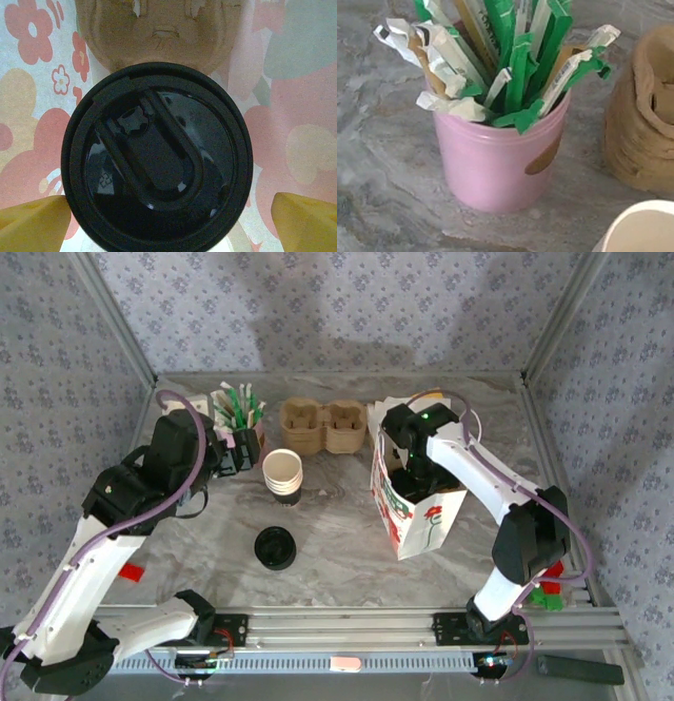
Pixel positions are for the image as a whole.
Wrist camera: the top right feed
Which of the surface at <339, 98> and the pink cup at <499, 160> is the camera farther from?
It would be the surface at <339, 98>.

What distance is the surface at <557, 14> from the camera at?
I'd say 312 millimeters.

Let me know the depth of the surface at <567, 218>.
464 millimeters from the camera.

